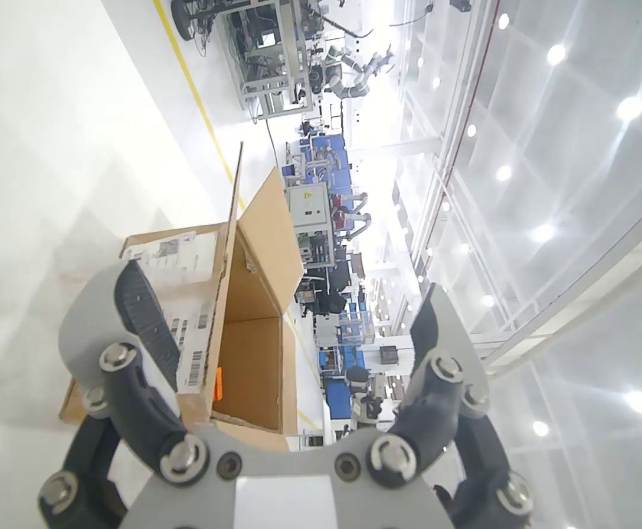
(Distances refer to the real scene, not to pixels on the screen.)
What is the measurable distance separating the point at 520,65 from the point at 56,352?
5.79 metres

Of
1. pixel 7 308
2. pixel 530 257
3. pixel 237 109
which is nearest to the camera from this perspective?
pixel 7 308

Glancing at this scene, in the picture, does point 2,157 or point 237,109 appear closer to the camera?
point 2,157

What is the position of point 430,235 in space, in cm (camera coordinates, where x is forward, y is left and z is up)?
(682.3, -255.4, 68.9)

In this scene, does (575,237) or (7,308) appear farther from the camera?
(575,237)

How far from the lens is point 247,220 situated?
1.266 ft

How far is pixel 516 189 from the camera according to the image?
14.925ft

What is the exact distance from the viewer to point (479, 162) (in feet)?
17.64

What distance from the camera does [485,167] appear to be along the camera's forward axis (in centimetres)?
524.0

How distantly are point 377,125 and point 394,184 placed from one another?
1.47 meters

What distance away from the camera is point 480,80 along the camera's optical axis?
5070 millimetres

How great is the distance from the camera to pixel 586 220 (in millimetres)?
3476

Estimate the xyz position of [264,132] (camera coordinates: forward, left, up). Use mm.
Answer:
(4253, 867, 2012)

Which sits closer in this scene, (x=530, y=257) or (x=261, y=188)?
(x=261, y=188)

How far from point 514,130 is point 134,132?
5502mm

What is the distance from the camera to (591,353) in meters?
3.51

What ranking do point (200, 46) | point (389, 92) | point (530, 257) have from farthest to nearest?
point (389, 92) → point (530, 257) → point (200, 46)

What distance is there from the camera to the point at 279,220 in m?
0.48

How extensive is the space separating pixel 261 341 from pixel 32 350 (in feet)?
1.28

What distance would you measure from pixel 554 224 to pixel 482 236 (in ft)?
4.93

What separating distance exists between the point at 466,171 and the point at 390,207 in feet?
6.04

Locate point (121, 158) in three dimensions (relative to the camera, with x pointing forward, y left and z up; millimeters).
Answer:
(382, 292, 155)

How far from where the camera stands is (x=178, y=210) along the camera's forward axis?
523 mm
